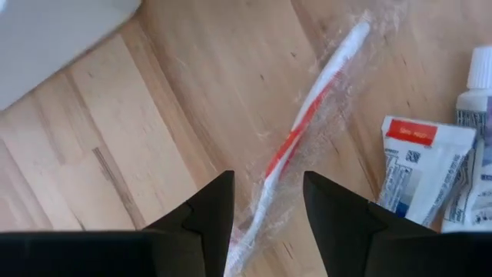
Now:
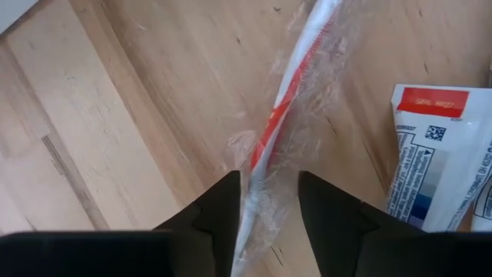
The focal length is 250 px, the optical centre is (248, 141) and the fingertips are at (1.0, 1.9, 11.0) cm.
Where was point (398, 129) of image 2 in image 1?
[386, 152]
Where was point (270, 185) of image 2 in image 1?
[281, 191]
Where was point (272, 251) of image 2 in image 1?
[283, 246]
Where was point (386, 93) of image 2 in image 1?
[378, 123]
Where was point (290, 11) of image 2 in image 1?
[307, 58]
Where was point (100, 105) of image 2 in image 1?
[145, 124]
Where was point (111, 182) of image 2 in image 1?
[151, 188]
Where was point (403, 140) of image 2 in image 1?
[389, 160]
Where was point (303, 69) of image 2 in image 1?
[317, 104]
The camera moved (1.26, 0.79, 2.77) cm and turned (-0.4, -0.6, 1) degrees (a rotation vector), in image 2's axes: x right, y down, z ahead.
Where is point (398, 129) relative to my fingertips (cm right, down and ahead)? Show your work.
Match in image 1: (386, 152)
Lens distortion: small
With the camera's turn undone = (386, 152) rotated by (0.4, 0.6, -1) degrees = (390, 148)
Disparity in y = 148 - 129 = 19 px
Pixels from centre = 148 - 141 = 7 px
Depth = (focal length * move down - pixels from centre * move ahead) / disparity = (250 * 0.79 - 7 * 2.77) / 19 = (197.5 - 19.39) / 19 = 178.11 / 19 = 9.4 cm
Right of the camera = (x - centre x) * depth / focal length = (398 - 248) * 9.4 / 250 = 5.6 cm
Down from the camera = (y - centre y) * depth / focal length = (129 - 141) * 9.4 / 250 = -0.5 cm
Offset = (right, down, depth) - fingertips = (5.6, -0.5, 9.4) - (1.0, 1.9, 11.0) = (4.6, -2.4, -1.6) cm
Between the fingers? no
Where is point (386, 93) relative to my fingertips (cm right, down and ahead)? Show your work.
Match in image 1: (378, 123)
Lens distortion: small
With the camera's turn undone = (378, 123) rotated by (0.4, 0.6, -1) degrees = (381, 119)
Disparity in y = 119 - 93 = 26 px
Pixels from centre = 119 - 141 = -22 px
Depth = (focal length * move down - pixels from centre * move ahead) / disparity = (250 * 0.79 - (-22) * 2.77) / 26 = (197.5 - (-60.94)) / 26 = 258.44 / 26 = 9.9 cm
Right of the camera = (x - centre x) * depth / focal length = (386 - 248) * 9.9 / 250 = 5.5 cm
Down from the camera = (y - centre y) * depth / focal length = (93 - 141) * 9.9 / 250 = -1.9 cm
Offset = (right, down, depth) - fingertips = (5.5, -1.9, 9.9) - (1.0, 1.9, 11.0) = (4.5, -3.8, -1.1) cm
Between the fingers? no
